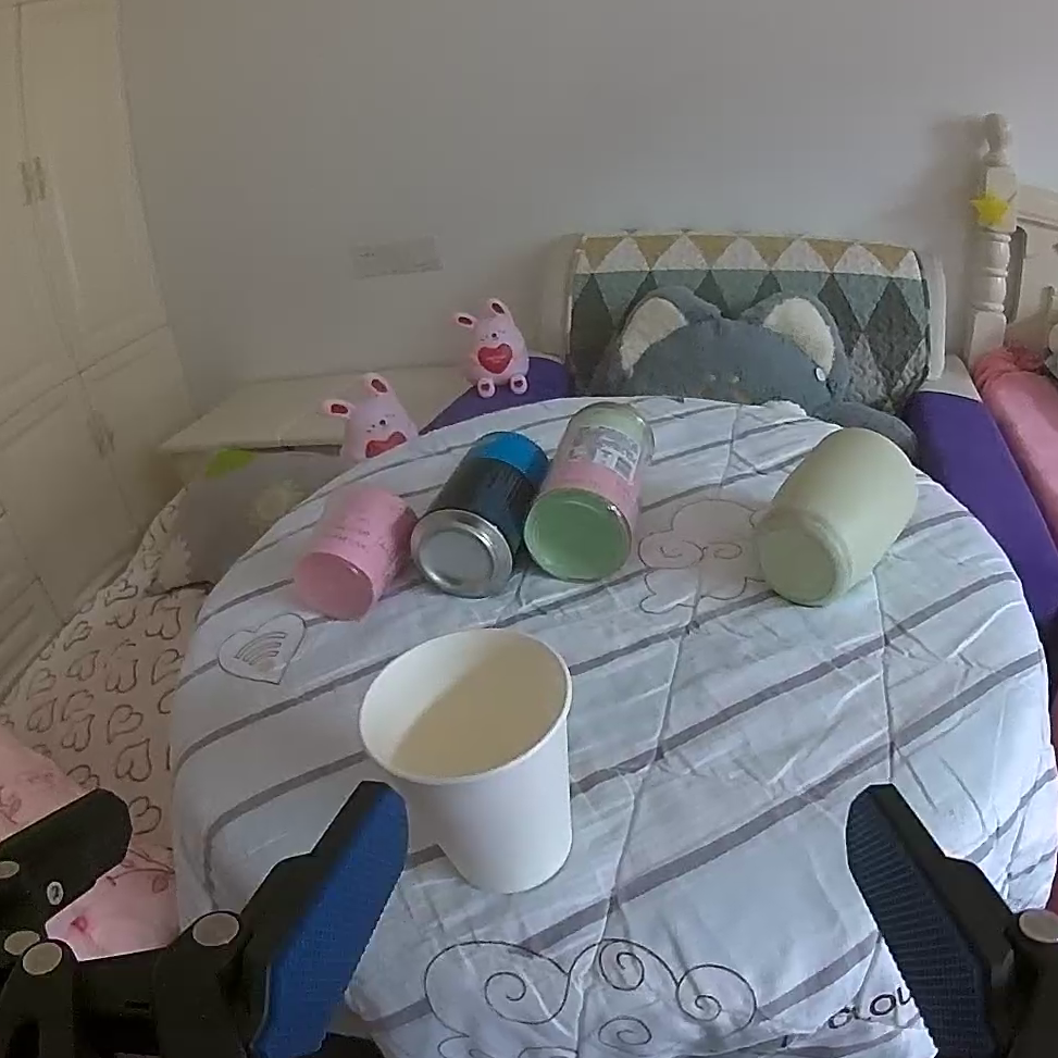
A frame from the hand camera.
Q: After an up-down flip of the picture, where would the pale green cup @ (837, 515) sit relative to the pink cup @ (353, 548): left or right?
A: right
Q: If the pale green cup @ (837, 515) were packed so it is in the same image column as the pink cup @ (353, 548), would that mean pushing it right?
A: no
